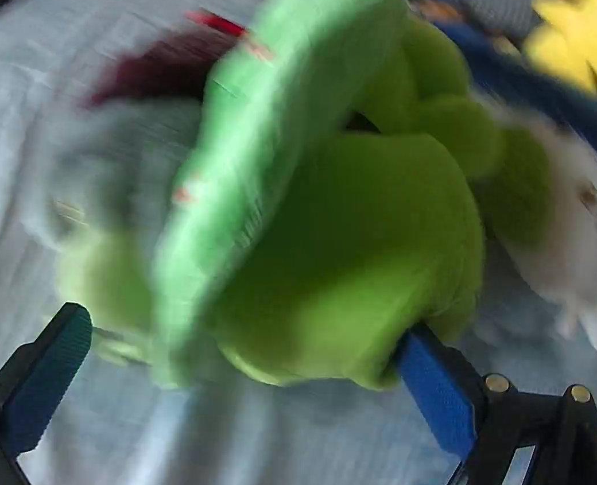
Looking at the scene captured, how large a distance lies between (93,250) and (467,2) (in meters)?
0.477

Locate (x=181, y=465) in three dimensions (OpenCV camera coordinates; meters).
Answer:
(-0.061, 0.133, 0.169)

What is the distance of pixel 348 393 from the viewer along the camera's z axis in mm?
202

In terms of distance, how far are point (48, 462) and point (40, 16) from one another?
0.512m

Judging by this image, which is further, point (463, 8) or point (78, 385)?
point (463, 8)

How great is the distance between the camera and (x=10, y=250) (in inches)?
7.66

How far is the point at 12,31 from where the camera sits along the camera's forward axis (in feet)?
0.947

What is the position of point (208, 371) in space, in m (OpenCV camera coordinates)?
(-0.050, 0.077, 0.194)

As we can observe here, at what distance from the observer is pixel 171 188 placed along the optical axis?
0.160 metres

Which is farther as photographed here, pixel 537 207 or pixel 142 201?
pixel 537 207

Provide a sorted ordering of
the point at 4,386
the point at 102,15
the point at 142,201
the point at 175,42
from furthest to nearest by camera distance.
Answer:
1. the point at 102,15
2. the point at 175,42
3. the point at 142,201
4. the point at 4,386

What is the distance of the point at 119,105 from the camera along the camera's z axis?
0.176 meters

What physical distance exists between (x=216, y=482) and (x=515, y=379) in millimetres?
220

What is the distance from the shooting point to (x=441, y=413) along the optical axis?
3.14 inches

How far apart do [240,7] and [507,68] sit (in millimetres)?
297

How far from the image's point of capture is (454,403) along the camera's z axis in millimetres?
75

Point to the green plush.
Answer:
(327, 219)

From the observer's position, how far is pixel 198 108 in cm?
18.4
